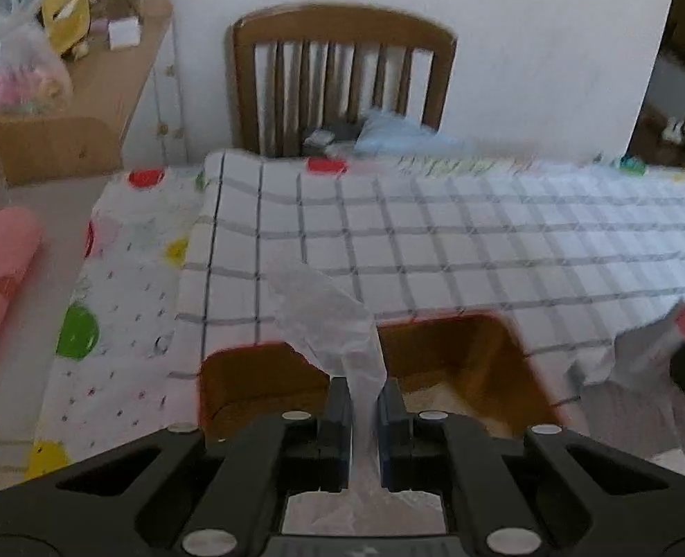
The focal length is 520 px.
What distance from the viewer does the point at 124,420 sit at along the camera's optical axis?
0.311 m

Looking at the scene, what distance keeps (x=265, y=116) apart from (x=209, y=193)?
0.765m

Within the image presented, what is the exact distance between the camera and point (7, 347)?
33.9 centimetres

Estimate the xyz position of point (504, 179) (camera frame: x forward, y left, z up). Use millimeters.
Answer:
(542, -177, 108)

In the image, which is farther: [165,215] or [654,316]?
[165,215]

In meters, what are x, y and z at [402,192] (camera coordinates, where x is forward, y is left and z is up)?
(0.507, -0.059, 0.085)

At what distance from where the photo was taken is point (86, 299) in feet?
1.251

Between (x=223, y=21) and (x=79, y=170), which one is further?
(x=223, y=21)

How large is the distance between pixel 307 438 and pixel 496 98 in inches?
51.52

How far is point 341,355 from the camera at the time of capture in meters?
0.151

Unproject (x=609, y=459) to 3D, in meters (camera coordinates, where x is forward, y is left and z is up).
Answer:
(0.077, -0.046, -0.032)

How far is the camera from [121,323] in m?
0.369

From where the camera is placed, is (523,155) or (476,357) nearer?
(476,357)

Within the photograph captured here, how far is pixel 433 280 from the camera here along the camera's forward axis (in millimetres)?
420

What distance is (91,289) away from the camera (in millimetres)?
389

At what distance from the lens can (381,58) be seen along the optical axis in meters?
1.027

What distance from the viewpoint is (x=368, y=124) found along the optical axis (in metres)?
1.024

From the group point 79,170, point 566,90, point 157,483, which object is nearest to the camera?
point 157,483

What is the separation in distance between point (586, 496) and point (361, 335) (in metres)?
0.094

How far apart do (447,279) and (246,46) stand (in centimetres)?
78.3

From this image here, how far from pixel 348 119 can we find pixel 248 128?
22.7 cm

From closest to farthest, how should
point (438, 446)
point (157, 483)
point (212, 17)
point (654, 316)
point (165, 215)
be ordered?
1. point (157, 483)
2. point (438, 446)
3. point (654, 316)
4. point (165, 215)
5. point (212, 17)

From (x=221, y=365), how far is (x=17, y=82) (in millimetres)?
474
